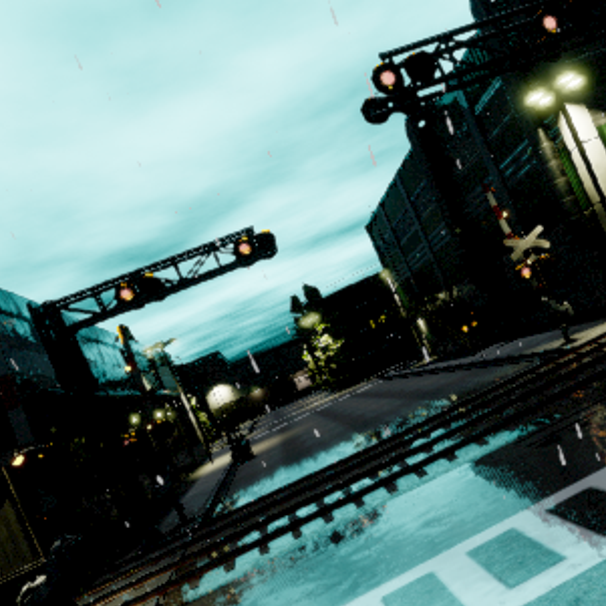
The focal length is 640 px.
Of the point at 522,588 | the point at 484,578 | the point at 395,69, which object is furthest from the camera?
the point at 395,69

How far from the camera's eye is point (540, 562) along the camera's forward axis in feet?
25.1

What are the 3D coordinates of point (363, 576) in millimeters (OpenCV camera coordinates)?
(1014, 4506, 10257)

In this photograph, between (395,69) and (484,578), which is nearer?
(484,578)

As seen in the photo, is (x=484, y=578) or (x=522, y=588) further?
(x=484, y=578)

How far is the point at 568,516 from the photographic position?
28.4 ft

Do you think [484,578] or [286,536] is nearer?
[484,578]

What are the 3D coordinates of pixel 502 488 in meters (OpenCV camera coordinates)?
(3.73, 3.48, 11.41)

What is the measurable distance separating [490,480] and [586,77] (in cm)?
2104

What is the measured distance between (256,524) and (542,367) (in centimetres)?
1170

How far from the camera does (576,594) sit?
6.46 meters

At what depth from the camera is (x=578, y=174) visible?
88.7ft

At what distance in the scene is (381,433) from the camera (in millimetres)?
26239

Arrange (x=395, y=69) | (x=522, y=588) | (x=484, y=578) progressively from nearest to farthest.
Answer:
(x=522, y=588) → (x=484, y=578) → (x=395, y=69)

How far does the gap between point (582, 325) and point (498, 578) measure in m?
25.3

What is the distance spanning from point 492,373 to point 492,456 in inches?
639

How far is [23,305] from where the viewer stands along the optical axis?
28.5m

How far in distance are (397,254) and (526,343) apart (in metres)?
27.2

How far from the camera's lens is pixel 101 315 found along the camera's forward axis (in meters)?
22.7

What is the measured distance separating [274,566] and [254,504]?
7.84 meters

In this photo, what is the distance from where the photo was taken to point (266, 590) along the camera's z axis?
12017 millimetres

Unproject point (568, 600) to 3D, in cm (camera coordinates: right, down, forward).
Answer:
(287, 323, 642)

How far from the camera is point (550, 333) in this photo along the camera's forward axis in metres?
33.4
